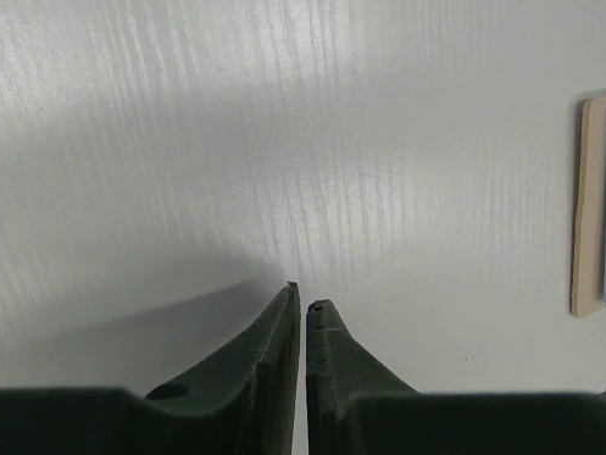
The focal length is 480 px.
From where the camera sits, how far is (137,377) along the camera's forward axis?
15.0 cm

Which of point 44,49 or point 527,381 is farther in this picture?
point 527,381

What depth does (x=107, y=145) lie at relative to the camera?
135 millimetres

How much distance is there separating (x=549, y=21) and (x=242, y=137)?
133 millimetres

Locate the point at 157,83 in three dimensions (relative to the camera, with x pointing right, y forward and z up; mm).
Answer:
(-41, 137, 40)

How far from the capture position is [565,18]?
0.189 metres

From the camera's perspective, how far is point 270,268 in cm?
16.1

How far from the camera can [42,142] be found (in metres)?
0.129

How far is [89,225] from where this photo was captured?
0.136 m

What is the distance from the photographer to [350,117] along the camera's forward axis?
0.161m

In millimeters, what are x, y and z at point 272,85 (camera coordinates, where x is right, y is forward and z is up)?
(-9, 149, 43)

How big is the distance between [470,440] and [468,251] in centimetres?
17.2

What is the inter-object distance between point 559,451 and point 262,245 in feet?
0.431

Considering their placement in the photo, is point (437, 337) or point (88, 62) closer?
point (88, 62)

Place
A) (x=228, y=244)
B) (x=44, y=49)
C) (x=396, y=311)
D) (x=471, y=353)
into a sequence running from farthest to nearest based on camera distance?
1. (x=471, y=353)
2. (x=396, y=311)
3. (x=228, y=244)
4. (x=44, y=49)

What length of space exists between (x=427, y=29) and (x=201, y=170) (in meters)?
0.092

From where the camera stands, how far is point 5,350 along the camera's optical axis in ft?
0.440

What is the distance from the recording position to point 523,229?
0.203 metres

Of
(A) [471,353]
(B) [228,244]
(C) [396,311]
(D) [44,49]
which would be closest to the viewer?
(D) [44,49]

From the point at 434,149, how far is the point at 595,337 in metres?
0.148

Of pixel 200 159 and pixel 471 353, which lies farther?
pixel 471 353

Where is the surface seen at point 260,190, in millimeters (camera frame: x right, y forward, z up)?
(-13, 154, 12)
